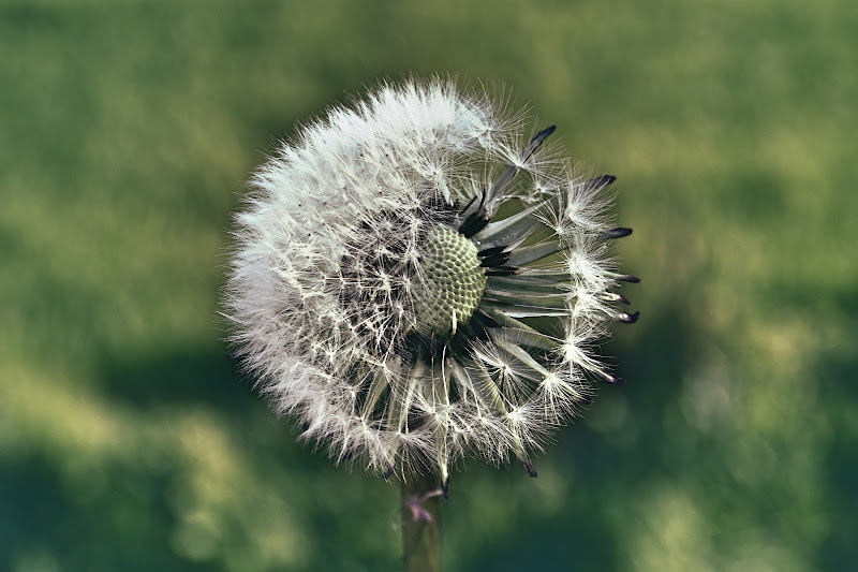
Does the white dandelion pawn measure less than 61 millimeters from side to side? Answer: Yes
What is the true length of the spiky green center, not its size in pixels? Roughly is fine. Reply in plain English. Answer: The longest visible dimension of the spiky green center is 11 millimeters.
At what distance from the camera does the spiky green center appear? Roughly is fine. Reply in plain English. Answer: The range from the camera to the spiky green center is 95 millimeters.
